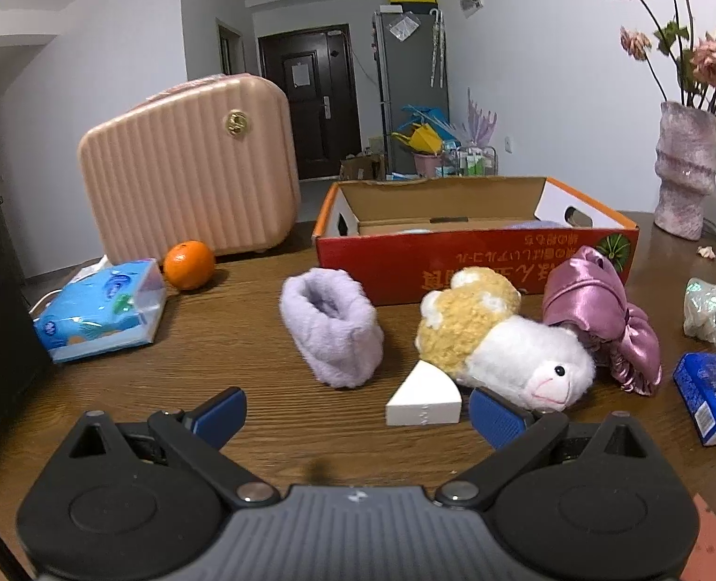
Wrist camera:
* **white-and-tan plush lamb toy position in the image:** 502,347
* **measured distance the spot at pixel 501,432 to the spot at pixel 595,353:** 0.157 m.
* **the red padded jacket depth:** Not in view.
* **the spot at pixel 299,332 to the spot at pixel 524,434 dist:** 0.173 m.
